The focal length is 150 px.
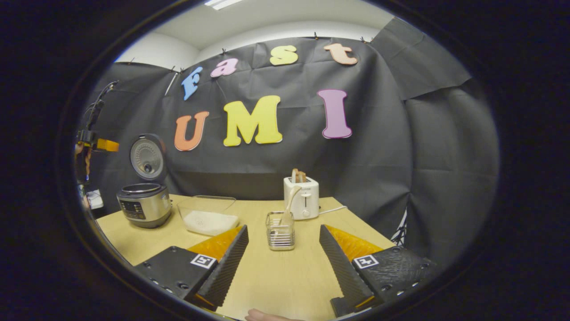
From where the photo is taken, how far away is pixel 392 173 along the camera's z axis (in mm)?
600

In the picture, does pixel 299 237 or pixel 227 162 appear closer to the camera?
pixel 299 237

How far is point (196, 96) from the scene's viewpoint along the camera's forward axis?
0.818 m

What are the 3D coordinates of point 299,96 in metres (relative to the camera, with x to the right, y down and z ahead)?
(0.092, -0.465, 0.672)

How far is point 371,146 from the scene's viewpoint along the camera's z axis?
0.627 meters

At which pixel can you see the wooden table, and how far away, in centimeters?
(276, 276), 23.4 centimeters

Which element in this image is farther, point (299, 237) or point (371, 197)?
point (371, 197)

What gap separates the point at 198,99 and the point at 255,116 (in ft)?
1.783

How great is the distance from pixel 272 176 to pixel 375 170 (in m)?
0.539

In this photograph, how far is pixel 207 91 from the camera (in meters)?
0.796

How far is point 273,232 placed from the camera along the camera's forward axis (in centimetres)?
34.5

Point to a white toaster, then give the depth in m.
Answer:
(301, 196), 0.507 m

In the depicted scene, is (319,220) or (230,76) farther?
(230,76)

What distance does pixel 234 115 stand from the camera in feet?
2.497

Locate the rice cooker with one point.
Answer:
(143, 204)

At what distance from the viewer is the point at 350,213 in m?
0.553

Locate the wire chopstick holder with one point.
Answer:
[281,230]

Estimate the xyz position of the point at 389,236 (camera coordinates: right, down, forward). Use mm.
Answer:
(669, 445, 644)

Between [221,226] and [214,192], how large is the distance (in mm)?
502

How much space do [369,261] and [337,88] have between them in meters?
0.814

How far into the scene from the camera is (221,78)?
0.758 m
